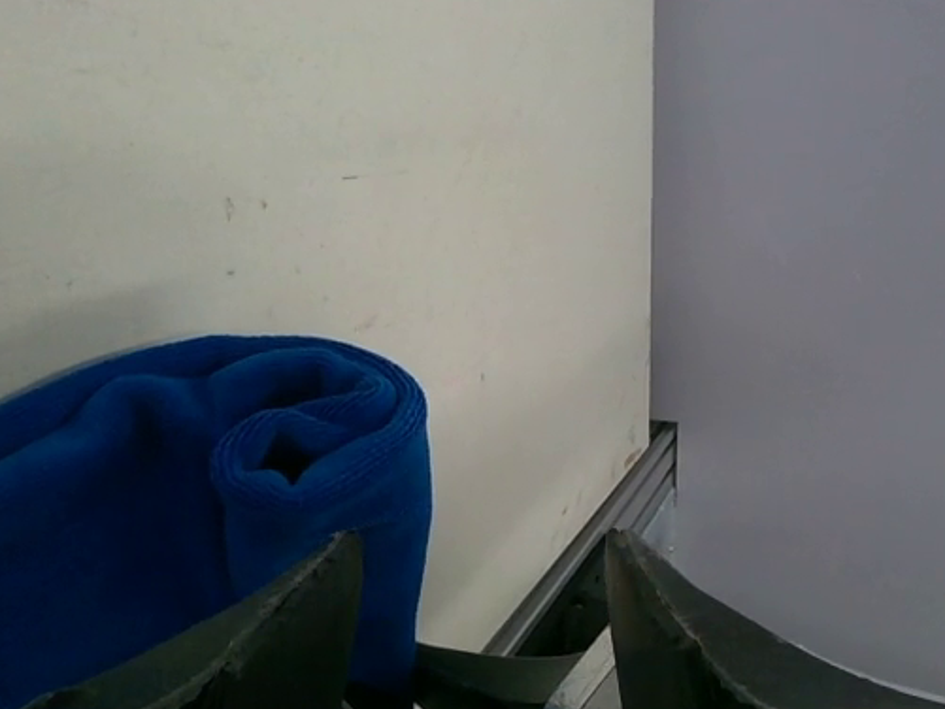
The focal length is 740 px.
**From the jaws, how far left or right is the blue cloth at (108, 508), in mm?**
About 92 millimeters left, I think.

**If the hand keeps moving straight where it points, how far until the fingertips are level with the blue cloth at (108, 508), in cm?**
2.0 centimeters more.

